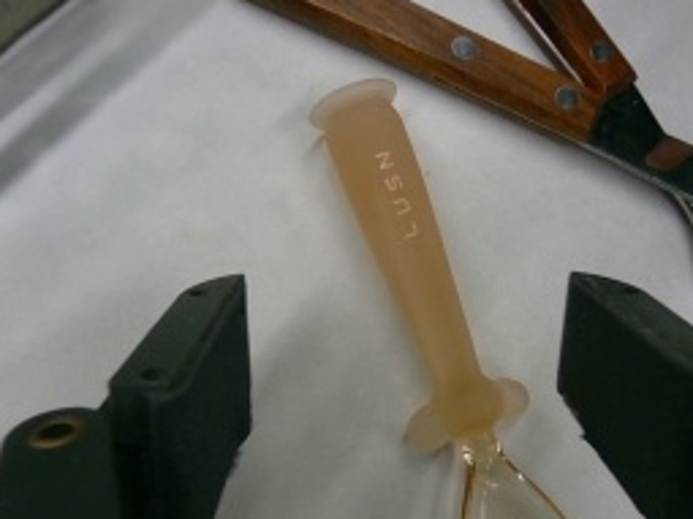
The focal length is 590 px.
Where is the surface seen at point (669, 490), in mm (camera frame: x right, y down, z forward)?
(41, 29, 72)

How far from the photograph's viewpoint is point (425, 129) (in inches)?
5.86

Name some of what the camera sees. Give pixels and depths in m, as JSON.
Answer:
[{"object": "wooden-handled knife", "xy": [544, 99], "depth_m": 0.142}, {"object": "spoon", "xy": [433, 316], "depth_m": 0.129}]

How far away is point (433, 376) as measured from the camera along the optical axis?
0.126 metres

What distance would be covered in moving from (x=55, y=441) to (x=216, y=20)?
11.9 cm

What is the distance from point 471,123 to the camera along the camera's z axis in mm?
151

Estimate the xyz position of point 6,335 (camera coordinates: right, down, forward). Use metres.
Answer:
(-0.072, 0.016, 0.126)

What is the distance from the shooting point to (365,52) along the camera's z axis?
0.150 meters

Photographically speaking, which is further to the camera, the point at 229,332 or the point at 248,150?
the point at 248,150

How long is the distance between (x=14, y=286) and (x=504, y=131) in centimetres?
12.1

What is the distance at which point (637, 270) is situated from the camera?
14.6cm

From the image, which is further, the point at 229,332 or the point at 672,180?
the point at 672,180

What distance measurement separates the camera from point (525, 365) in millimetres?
136

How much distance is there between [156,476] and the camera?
6.3 cm

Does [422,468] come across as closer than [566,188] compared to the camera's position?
Yes

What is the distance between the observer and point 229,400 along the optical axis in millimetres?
86

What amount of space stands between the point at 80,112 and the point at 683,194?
147 millimetres

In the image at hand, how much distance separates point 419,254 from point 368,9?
61 mm
